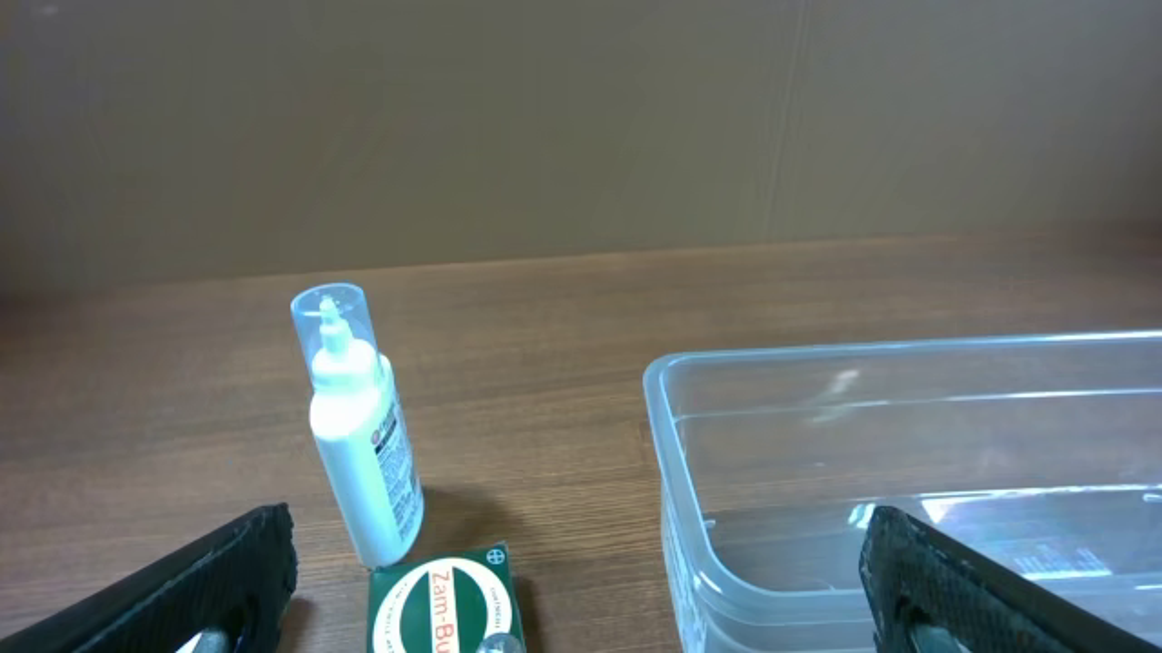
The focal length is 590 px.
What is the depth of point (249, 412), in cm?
40.6
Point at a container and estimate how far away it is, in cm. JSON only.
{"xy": [990, 434], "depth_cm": 30.4}
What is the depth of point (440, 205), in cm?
58.0
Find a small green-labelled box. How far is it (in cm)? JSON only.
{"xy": [442, 604], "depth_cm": 24.2}
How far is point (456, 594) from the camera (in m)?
0.246
